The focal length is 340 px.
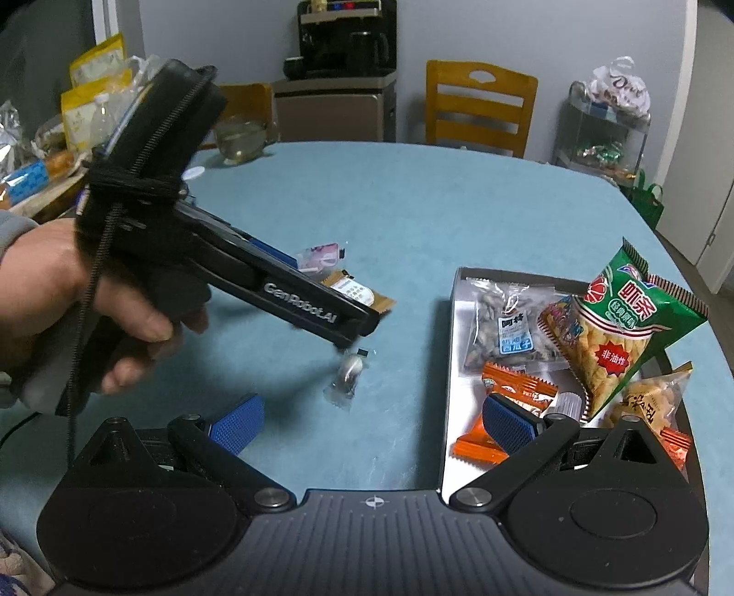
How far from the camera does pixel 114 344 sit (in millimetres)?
139

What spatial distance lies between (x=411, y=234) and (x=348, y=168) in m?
0.235

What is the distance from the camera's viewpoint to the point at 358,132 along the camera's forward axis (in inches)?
43.91

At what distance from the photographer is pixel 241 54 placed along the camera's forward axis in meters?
1.231

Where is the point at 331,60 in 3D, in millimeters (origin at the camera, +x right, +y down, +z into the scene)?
(-185, -1069, 1144)

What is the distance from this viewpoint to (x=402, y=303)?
0.320 metres

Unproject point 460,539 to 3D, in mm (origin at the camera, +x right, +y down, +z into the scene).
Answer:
(13, 36, 44)

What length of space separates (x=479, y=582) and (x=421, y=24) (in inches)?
64.07

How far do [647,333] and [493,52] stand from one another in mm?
1446

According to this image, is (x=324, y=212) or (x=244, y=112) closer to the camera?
(x=324, y=212)

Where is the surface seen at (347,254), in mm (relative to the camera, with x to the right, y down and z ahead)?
(-30, -66, 375)

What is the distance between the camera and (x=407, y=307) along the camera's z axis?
31.5cm

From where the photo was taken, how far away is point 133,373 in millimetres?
136

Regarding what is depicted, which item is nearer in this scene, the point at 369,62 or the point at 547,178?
the point at 547,178

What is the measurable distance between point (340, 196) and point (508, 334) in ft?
1.073

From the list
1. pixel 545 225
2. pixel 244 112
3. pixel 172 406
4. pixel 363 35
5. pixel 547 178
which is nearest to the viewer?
pixel 172 406

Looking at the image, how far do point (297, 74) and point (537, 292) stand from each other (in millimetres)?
1290

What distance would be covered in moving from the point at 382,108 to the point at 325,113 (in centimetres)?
20.5

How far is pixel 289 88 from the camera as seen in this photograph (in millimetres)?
1038

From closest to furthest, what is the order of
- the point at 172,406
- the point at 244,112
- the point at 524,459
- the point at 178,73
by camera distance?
1. the point at 524,459
2. the point at 178,73
3. the point at 172,406
4. the point at 244,112

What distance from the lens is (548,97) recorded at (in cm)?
114.8

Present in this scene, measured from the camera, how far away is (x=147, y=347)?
14.8 centimetres

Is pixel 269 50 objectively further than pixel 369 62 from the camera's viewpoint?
Yes
